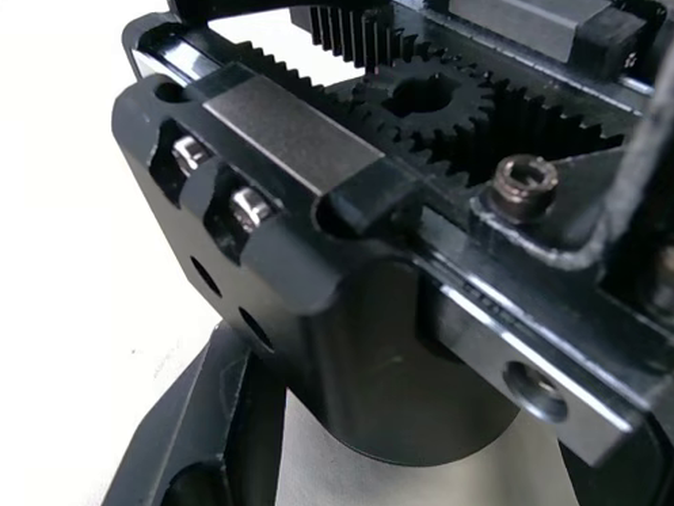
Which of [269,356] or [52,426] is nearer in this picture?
[269,356]

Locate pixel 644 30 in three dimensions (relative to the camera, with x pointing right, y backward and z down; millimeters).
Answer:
(35, -59, -26)

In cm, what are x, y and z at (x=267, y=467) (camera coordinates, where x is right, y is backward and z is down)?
(-1.0, -7.5, 3.0)

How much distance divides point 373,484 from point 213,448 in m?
0.039

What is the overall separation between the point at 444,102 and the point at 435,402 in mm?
38

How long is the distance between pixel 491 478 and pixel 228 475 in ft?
0.160

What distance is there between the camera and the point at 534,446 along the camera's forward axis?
0.090 metres

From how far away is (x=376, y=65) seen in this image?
0.076m

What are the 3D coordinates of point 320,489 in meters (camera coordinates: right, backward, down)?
(-0.003, -0.090, 0.040)

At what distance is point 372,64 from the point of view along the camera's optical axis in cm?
7.8

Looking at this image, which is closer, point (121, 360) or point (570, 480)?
point (570, 480)

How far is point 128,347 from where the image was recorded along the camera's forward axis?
0.358 feet

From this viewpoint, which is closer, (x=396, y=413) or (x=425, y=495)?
(x=396, y=413)

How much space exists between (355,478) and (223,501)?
34mm

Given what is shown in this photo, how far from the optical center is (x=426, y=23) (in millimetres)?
72

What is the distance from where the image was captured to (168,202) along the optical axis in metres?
0.062

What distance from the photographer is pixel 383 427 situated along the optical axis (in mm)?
66

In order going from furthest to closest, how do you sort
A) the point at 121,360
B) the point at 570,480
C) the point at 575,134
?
the point at 121,360
the point at 570,480
the point at 575,134

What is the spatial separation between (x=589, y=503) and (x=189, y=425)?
0.058 meters

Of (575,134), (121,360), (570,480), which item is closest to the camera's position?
(575,134)

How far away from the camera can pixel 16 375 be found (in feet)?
0.352

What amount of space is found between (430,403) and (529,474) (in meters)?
0.034

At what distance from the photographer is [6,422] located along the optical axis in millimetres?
102
